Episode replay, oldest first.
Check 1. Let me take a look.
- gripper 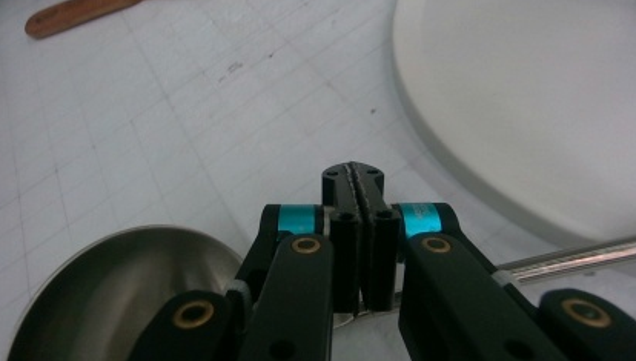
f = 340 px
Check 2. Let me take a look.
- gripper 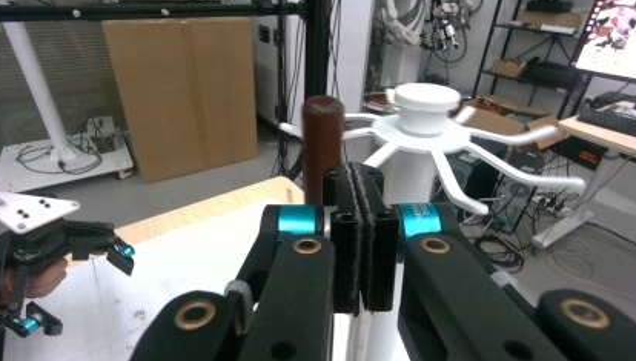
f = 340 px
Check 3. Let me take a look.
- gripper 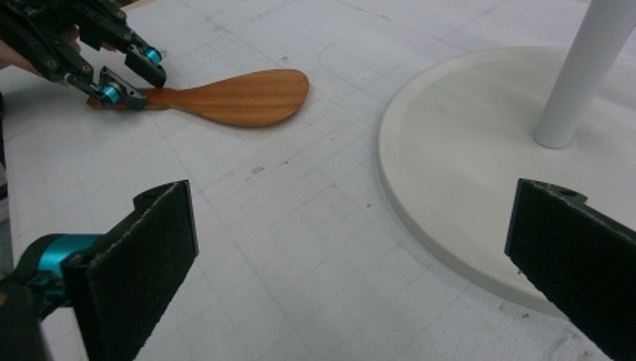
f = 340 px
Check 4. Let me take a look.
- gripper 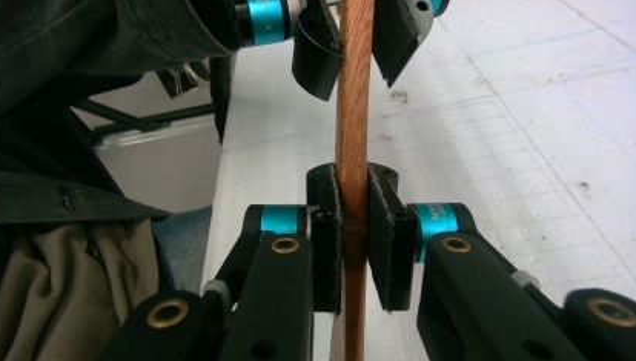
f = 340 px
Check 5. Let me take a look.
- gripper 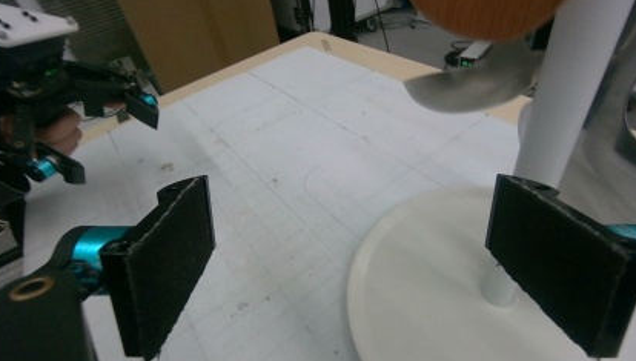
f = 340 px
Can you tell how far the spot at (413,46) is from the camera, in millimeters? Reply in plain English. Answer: Depth: 2172 mm.
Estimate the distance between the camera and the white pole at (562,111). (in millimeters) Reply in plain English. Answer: Roughly 129 mm from the viewpoint.
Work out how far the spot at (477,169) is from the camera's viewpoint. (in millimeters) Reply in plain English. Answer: The camera is 331 mm from the spot at (477,169).
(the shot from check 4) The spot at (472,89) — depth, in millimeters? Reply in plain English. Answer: It's roughly 298 mm from the lens.
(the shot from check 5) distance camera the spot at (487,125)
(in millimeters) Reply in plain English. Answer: About 380 mm.
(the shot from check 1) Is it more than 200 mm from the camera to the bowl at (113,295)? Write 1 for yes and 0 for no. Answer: 0
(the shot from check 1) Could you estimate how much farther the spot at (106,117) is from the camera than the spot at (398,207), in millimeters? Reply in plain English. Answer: The spot at (106,117) is 105 mm farther back.
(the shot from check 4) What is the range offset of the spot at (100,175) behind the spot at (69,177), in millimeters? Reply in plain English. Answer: 58 mm, approximately.
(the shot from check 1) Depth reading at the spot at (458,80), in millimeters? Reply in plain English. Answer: I'd say 130 mm.
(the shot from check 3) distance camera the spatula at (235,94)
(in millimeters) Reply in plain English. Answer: The depth is 290 mm.
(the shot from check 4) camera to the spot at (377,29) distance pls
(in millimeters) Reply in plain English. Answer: It's 105 mm away.
